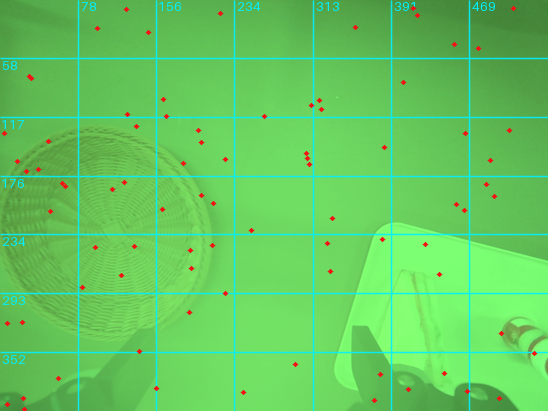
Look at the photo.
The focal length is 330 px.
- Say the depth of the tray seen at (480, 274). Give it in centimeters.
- ~48.5 centimetres
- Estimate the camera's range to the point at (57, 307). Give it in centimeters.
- ~46.7 centimetres
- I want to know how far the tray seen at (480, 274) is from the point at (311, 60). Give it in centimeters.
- ~39.5 centimetres
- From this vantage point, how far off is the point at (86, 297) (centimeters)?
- ~49.1 centimetres
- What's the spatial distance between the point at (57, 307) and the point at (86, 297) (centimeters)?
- ~3.8 centimetres
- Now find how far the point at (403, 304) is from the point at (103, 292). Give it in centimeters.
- ~43.6 centimetres
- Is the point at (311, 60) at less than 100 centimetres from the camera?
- yes
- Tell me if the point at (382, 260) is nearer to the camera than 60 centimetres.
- yes
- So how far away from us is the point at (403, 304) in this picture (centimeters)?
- ~45.6 centimetres
